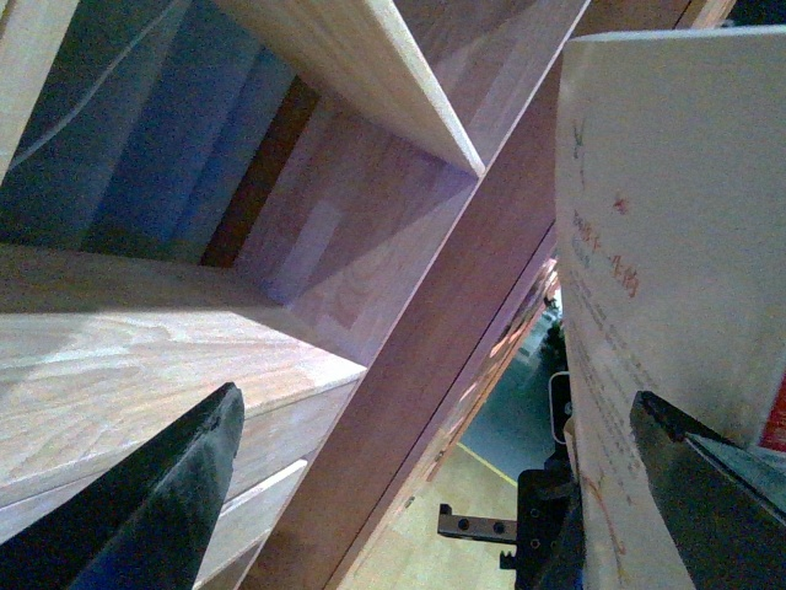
- finger alignment to the shelf board near <353, 48>: 4.0 cm left, 4.9 cm up
- forward distance from the jaw tips along the gripper's axis to the shelf board near <353, 48>: 36.5 cm
